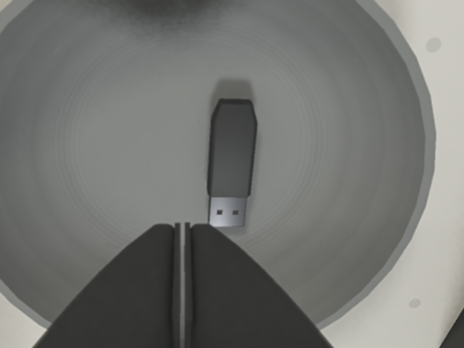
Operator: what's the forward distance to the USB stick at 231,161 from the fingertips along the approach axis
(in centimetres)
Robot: 4.0
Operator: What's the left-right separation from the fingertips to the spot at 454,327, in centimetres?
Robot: right: 10.9
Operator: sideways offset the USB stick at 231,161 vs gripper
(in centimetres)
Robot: right: 1.5
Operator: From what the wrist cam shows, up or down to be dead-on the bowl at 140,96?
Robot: up
